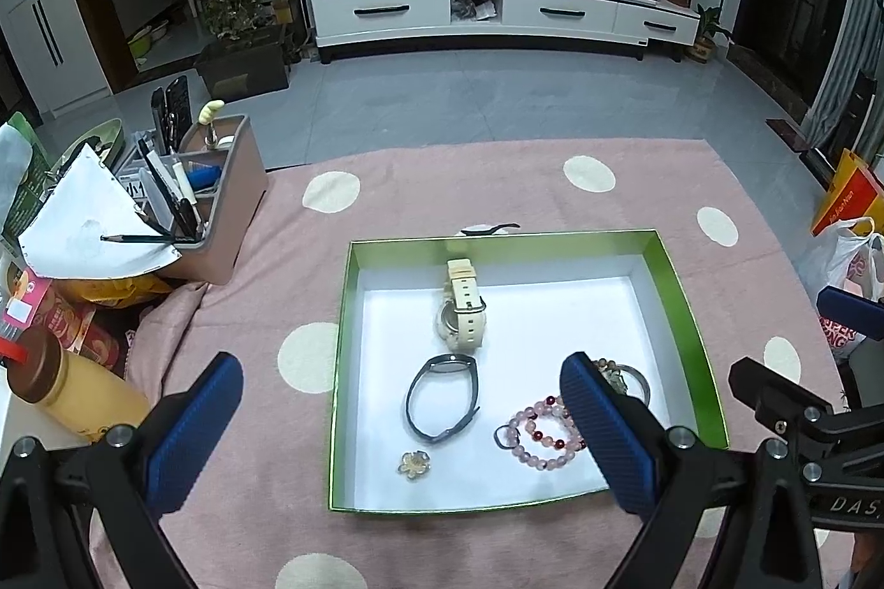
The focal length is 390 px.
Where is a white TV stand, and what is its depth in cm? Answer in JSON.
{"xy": [546, 9], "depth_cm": 147.8}
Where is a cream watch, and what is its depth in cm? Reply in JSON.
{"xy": [461, 317], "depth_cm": 28.4}
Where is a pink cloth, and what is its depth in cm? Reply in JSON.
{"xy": [471, 576], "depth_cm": 20.4}
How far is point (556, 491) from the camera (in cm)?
23.8
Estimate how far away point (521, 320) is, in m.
0.338
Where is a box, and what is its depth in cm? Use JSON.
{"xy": [603, 294], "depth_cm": 34.4}
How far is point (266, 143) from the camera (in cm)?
131.2
